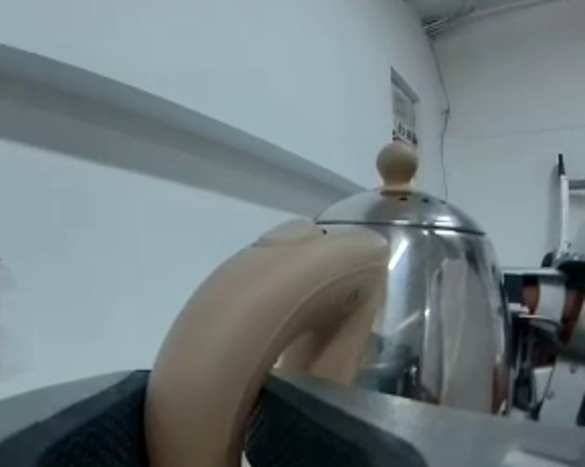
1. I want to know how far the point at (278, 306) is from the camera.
approx. 9.8 cm
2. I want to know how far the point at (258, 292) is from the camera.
approx. 9.7 cm
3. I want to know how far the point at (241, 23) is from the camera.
approx. 79.2 cm
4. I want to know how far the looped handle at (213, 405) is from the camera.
approx. 8.5 cm
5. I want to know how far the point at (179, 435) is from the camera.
approx. 8.3 cm
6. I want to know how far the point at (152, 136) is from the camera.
approx. 74.9 cm
